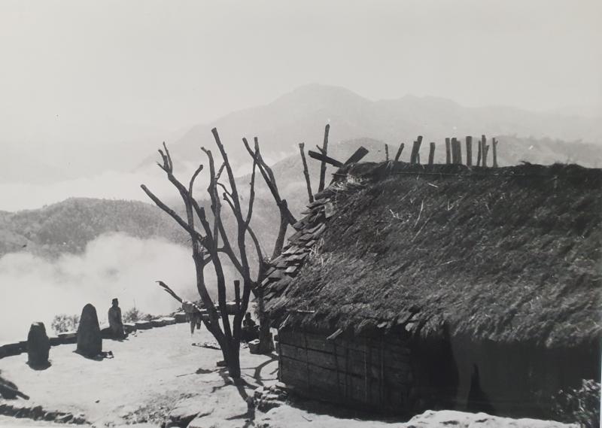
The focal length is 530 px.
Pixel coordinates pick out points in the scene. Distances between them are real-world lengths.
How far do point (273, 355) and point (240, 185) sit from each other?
25221 millimetres

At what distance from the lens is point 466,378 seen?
7129 mm

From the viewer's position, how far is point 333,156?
34.1 m

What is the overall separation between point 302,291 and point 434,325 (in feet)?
8.83

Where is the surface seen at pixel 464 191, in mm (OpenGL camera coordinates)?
(2702, 373, -8766)

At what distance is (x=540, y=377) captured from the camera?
654 cm

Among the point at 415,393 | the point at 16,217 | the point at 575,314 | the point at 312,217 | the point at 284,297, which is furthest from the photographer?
the point at 16,217

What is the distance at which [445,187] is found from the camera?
9039mm

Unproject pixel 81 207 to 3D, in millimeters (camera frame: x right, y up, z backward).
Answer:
(-14575, 400, -35281)

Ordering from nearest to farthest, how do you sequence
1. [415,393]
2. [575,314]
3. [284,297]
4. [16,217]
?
1. [575,314]
2. [415,393]
3. [284,297]
4. [16,217]

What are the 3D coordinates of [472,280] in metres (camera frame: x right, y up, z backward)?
(2.34, -0.90, -7.21)

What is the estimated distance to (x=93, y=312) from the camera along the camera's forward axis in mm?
15453

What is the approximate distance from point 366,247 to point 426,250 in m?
1.15

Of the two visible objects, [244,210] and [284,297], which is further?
[244,210]

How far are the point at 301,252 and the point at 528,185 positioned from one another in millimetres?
4081

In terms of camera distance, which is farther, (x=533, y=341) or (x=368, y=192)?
(x=368, y=192)

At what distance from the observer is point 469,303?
6859mm

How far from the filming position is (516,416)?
662 centimetres

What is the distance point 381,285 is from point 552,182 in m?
2.98

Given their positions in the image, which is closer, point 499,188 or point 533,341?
point 533,341

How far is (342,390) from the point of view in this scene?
27.5 ft

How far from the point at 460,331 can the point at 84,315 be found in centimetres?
1196

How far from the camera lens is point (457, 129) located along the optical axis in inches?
784
